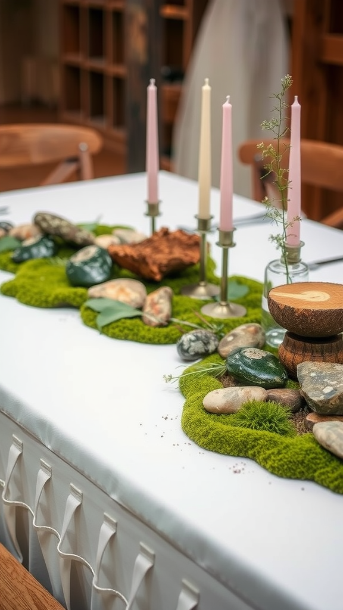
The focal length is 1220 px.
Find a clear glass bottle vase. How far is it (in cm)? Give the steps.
Location: (279, 279)
Endpoints: (266, 343), (301, 242)
Apparent span = sqrt((301 - 266)^2 + (343 - 242)^2) = 107 px
Real span: about 15.7 cm
Depth = focal length * real span / apparent span = 1220 * 15.7 / 107 = 179.0 cm
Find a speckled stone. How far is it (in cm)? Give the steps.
Location: (231, 398)
Endpoints: (202, 404), (266, 391)
Apparent span = sqrt((266 - 202)^2 + (404 - 391)^2) = 65 px
Real span: about 8.4 cm
Depth = focal length * real span / apparent span = 1220 * 8.4 / 65 = 157.7 cm
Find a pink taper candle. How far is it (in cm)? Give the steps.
Location: (295, 178)
Endpoints: (293, 245), (296, 95)
Apparent span = sqrt((296 - 293)^2 + (245 - 95)^2) = 150 px
Real span: about 21.3 cm
Depth = focal length * real span / apparent span = 1220 * 21.3 / 150 = 173.2 cm
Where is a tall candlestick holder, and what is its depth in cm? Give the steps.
Location: (223, 302)
Endpoints: (223, 318), (225, 230)
Apparent span = sqrt((225 - 223)^2 + (318 - 230)^2) = 88 px
Real span: about 13.8 cm
Depth = focal length * real span / apparent span = 1220 * 13.8 / 88 = 191.3 cm
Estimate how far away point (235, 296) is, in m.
1.974
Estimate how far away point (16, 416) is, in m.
1.685
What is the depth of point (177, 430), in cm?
159.2
